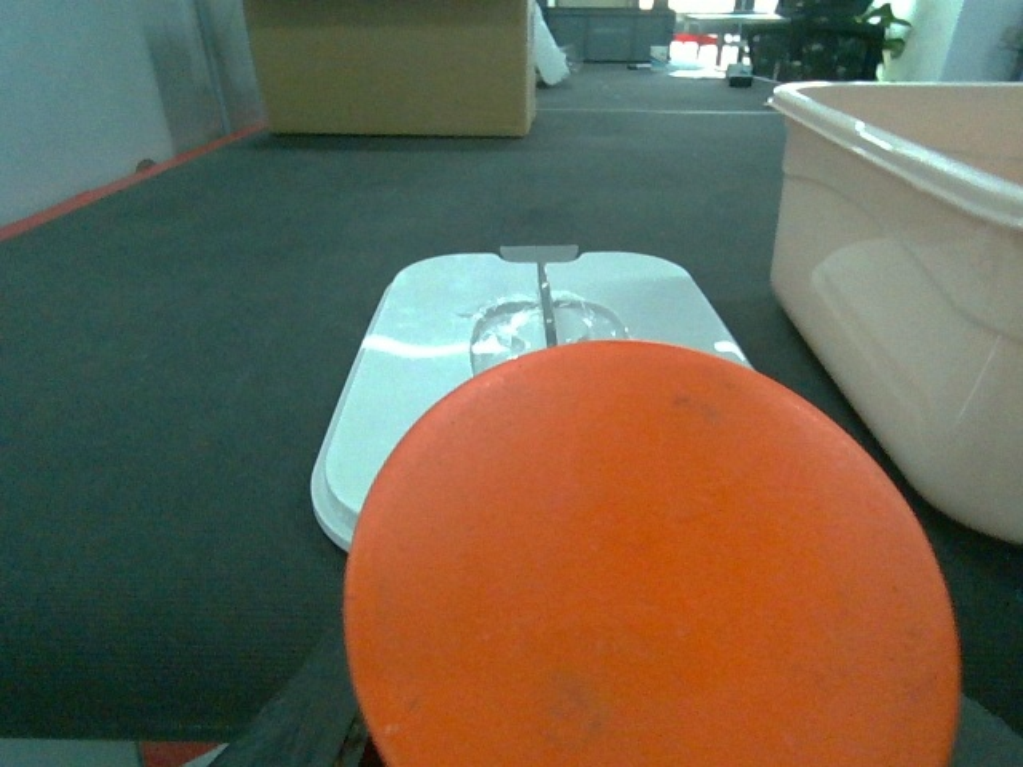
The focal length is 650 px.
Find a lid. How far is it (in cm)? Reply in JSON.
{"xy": [432, 344], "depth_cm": 40.0}
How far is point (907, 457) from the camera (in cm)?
28.5
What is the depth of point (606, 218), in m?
0.708
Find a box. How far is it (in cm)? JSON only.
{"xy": [910, 270], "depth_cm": 27.0}
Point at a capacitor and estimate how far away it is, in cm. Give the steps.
Position in the image: (656, 561)
Endpoints: (349, 553), (932, 553)
Apparent size = 932 - 349 = 583 px
True size ≈ 6.2 cm
Depth = focal length · true size / apparent size = 650 · 6.2 / 583 = 6.9 cm
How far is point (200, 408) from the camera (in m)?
0.369
